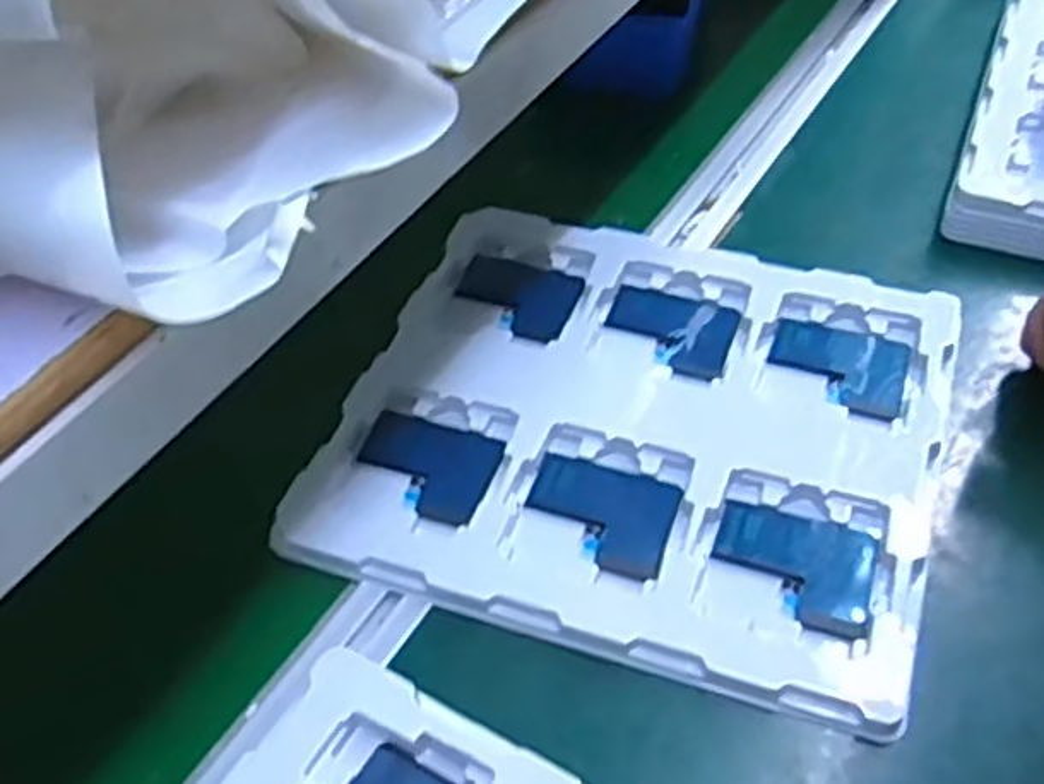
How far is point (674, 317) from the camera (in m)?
0.606
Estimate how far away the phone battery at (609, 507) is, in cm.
52.9
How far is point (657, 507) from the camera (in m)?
0.554
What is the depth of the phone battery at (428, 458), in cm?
55.6
